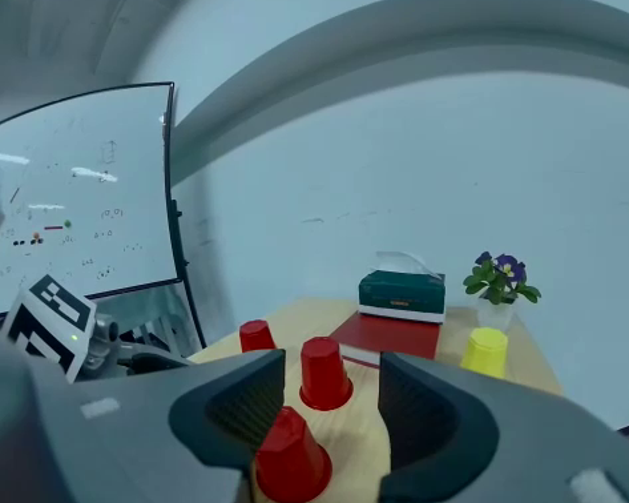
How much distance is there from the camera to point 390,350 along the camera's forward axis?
26.4 centimetres

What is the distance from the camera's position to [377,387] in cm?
23.2

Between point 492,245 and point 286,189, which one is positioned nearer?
point 492,245

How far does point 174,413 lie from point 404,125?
59.5cm

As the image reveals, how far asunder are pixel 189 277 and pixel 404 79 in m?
1.320

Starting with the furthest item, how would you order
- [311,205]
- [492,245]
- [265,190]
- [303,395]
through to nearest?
[265,190] → [311,205] → [492,245] → [303,395]

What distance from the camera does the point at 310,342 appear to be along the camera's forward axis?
0.244 meters

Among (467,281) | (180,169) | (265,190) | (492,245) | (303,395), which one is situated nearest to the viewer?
(303,395)

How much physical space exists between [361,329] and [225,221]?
725mm

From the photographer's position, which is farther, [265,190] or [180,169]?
[180,169]

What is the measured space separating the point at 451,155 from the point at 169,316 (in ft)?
5.169

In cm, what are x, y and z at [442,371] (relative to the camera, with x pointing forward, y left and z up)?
(6.3, -4.9, -4.8)

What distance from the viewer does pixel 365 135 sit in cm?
48.7

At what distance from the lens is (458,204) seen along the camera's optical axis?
1.303 feet

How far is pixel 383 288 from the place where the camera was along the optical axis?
13.44 inches

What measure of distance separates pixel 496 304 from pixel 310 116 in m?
0.672

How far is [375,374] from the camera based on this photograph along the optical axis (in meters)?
0.258

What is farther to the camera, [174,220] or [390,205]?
[174,220]

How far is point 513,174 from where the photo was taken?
31.5 centimetres

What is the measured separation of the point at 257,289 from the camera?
783mm

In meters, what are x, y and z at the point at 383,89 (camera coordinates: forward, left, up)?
(0.436, -0.177, 0.439)

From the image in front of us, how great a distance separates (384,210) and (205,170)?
83.9 cm

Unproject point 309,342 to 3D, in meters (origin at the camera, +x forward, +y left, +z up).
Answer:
(0.245, 0.008, -0.117)
